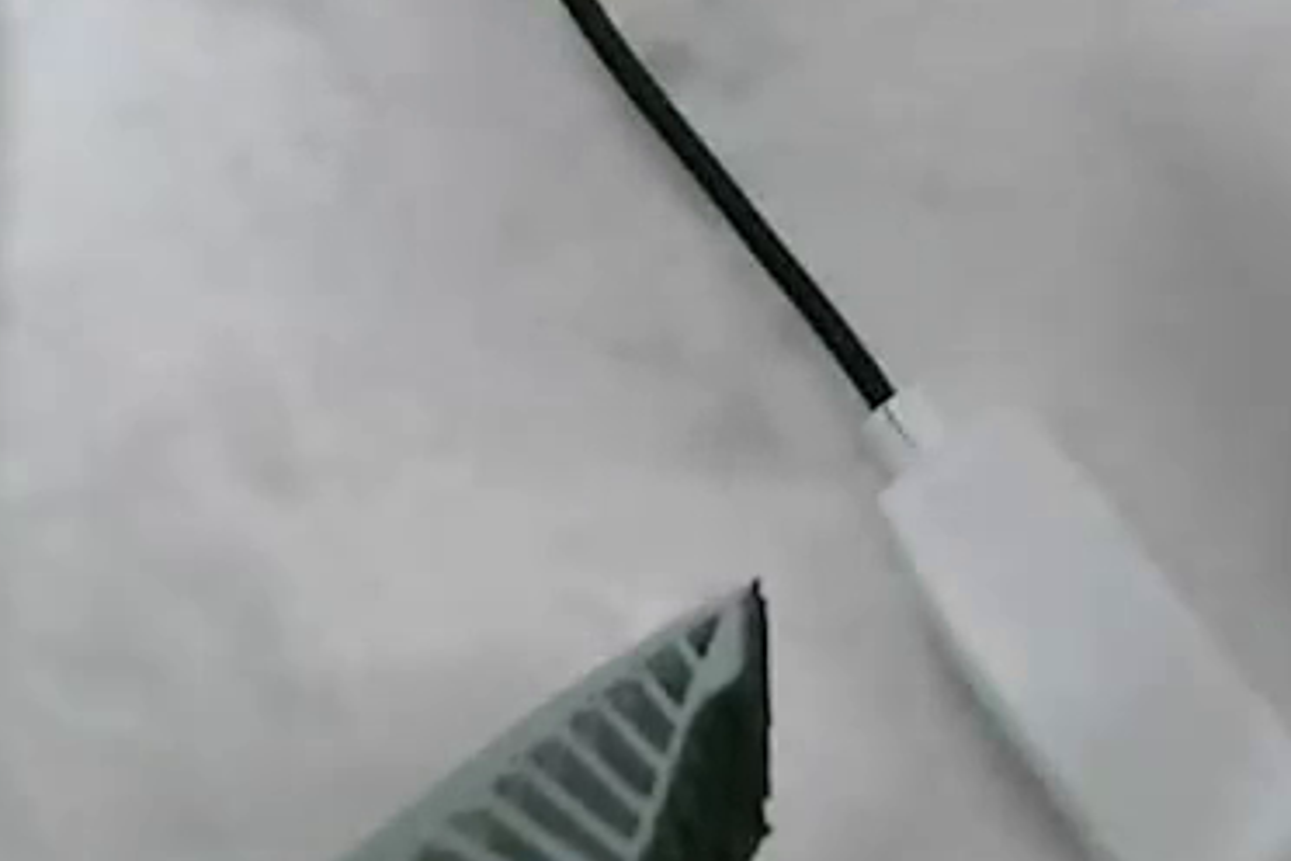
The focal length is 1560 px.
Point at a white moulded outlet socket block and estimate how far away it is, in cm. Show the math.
Location: (1143, 730)
Opposite edges: (990, 709), (1159, 576)
Apparent size = √((1159 − 990)² + (709 − 576)²) = 215 px
True size ≈ 2.4 cm
Depth = focal length × true size / apparent size = 1560 × 2.4 / 215 = 17.4 cm
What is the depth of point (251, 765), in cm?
18.6
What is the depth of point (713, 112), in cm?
17.4
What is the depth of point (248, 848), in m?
0.186
